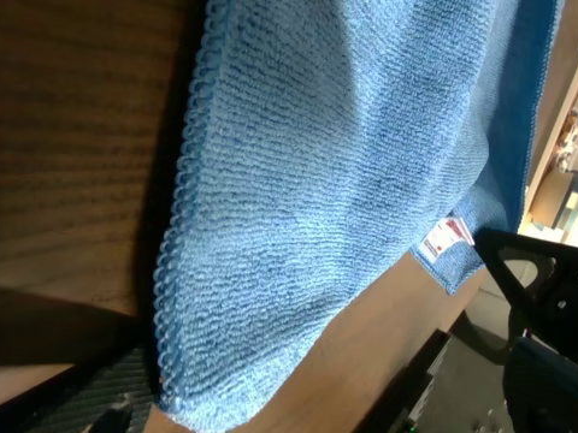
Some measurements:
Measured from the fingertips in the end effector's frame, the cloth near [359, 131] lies 1.2 cm to the right, 4.2 cm up and 5.2 cm forward.
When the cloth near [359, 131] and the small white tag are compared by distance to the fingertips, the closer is the cloth.
